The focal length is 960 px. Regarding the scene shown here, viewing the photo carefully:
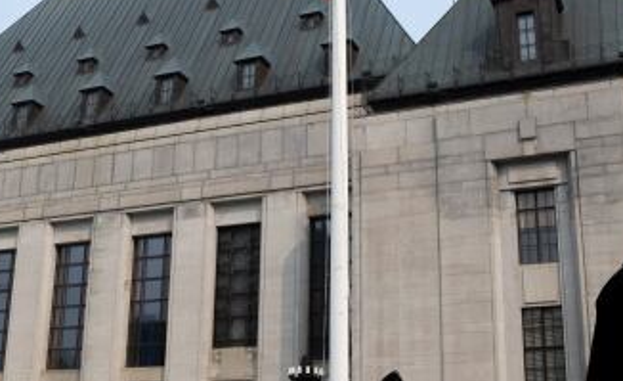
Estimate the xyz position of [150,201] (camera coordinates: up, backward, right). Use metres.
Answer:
(-0.47, -39.61, -6.73)

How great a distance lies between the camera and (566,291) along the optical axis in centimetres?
3201

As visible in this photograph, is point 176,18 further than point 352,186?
Yes

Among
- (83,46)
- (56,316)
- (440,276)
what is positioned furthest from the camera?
(83,46)

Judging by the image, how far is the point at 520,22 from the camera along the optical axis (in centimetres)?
3589

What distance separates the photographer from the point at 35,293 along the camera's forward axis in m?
40.3

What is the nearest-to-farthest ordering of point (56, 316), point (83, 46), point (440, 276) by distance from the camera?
point (440, 276) → point (56, 316) → point (83, 46)

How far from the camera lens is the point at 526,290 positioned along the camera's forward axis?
107ft

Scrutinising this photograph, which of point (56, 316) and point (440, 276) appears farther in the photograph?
point (56, 316)

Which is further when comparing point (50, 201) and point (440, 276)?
point (50, 201)

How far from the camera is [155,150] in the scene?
133ft

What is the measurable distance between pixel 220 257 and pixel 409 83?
33.0 ft

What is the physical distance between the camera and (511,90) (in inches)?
1357

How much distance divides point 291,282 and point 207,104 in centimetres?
872

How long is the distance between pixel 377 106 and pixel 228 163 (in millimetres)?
6640

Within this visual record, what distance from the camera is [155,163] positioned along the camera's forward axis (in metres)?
40.2

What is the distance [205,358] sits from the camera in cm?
3653

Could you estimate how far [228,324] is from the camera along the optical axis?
122ft

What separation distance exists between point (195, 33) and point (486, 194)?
1832 centimetres

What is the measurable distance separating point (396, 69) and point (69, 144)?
15.2 meters

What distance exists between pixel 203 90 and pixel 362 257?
37.9 feet

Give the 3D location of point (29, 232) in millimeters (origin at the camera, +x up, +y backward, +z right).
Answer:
(-1845, -41456, -12469)

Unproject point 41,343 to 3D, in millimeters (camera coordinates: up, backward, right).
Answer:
(-6482, -39611, -11454)
